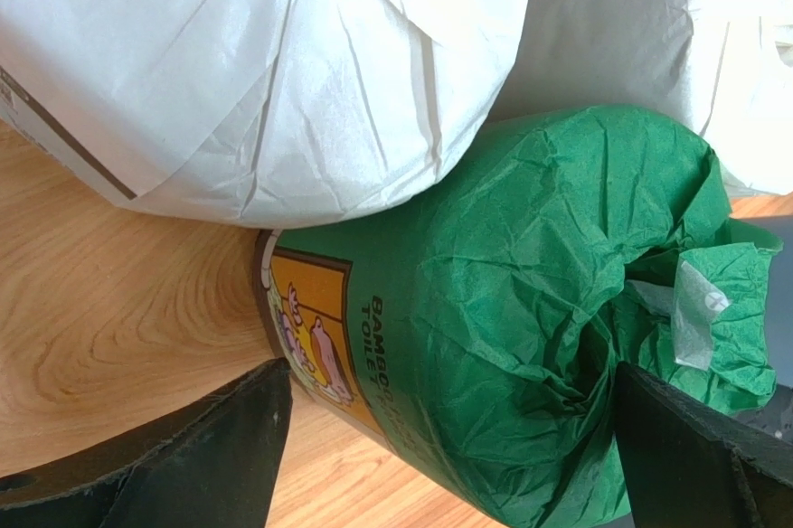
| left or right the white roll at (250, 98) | Left |
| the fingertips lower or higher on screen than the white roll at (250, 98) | Lower |
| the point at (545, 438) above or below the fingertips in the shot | Below |
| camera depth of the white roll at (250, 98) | 0.09 metres |
